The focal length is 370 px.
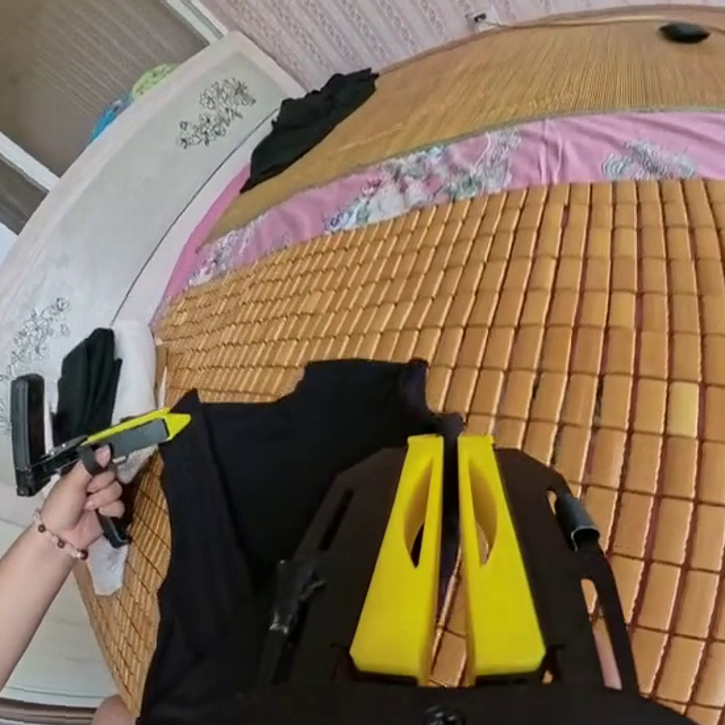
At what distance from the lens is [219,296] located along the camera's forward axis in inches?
29.02

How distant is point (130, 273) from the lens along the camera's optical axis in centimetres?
103.0

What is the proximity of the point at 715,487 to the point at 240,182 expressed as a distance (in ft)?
4.61

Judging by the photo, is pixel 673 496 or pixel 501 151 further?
pixel 501 151

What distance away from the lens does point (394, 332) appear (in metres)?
0.35

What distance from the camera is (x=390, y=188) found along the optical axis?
1.771 ft

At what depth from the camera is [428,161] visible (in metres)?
0.52

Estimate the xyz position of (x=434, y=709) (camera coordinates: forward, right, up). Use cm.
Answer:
(3.6, 0.8, -4.9)

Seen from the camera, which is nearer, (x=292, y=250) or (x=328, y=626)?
(x=328, y=626)

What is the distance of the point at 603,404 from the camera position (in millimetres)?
200

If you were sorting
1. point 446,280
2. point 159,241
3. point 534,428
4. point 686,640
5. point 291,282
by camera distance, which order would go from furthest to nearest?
1. point 159,241
2. point 291,282
3. point 446,280
4. point 534,428
5. point 686,640

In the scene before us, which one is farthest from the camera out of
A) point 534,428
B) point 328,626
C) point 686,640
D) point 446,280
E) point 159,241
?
point 159,241

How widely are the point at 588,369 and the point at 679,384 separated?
0.206 ft

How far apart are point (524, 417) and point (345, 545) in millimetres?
194

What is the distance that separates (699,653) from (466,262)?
36.2 cm

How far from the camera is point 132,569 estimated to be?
0.49 metres

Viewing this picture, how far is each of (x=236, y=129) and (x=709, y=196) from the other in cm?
139.0

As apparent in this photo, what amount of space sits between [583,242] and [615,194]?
75 mm

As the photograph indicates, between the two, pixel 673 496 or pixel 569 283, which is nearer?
pixel 673 496

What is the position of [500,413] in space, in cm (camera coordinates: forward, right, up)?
(24.5, 9.7, -3.5)

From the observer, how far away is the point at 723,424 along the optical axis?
0.14 meters

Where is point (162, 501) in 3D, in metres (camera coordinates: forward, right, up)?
(0.506, -0.316, -0.195)

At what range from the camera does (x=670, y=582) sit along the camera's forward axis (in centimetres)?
12.4
